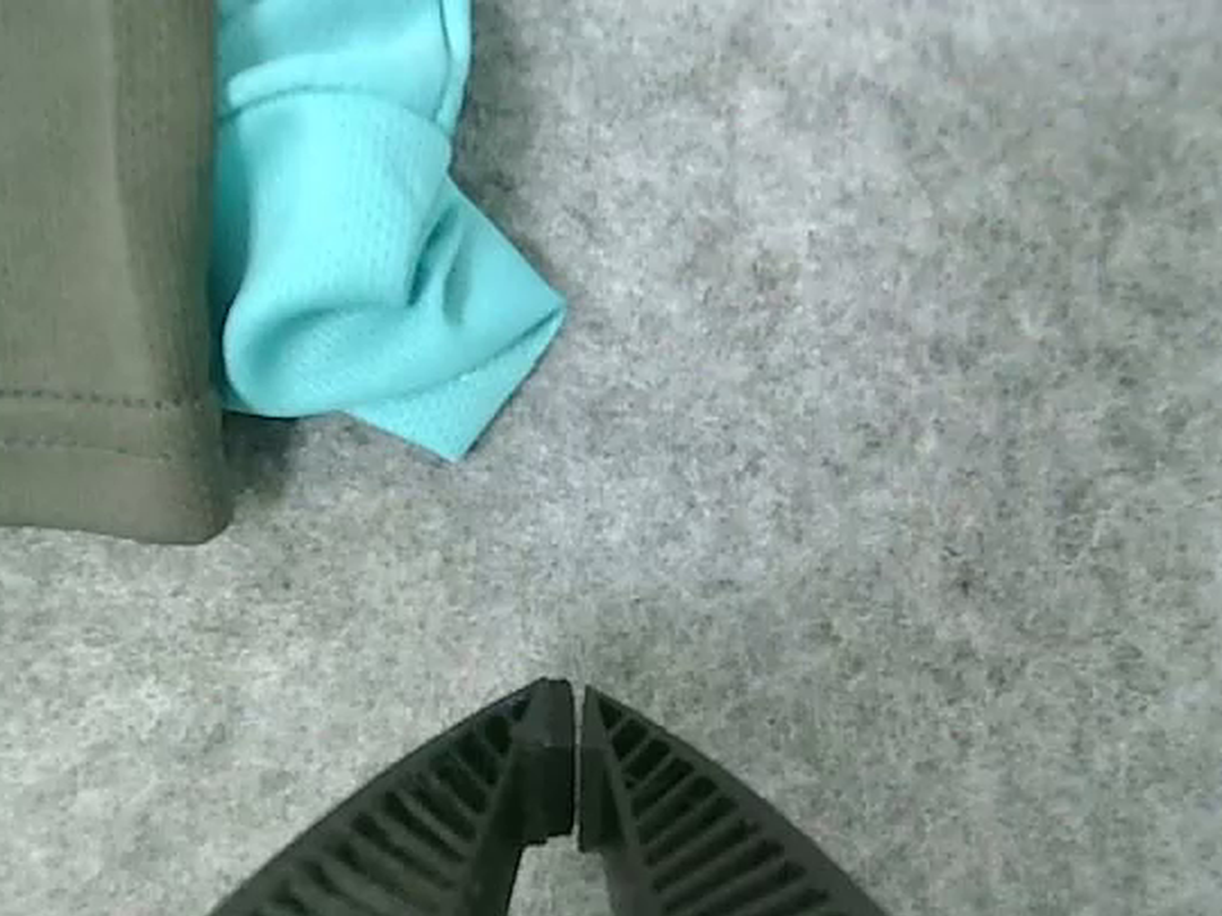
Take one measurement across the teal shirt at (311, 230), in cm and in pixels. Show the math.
Actual size ≈ 3.4 cm
Opposite edges: (209, 230), (497, 230)
Apparent size = 497 - 209 = 288 px
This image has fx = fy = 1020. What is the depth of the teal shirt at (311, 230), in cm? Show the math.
Distance = focal length · actual size / apparent size = 1020 · 3.4 / 288 = 12.0 cm
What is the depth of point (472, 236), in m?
0.13
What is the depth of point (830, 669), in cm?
13.7
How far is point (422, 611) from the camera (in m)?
0.14
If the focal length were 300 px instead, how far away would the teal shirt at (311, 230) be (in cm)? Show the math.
Distance = focal length · actual size / apparent size = 300 · 3.4 / 288 = 3.5 cm
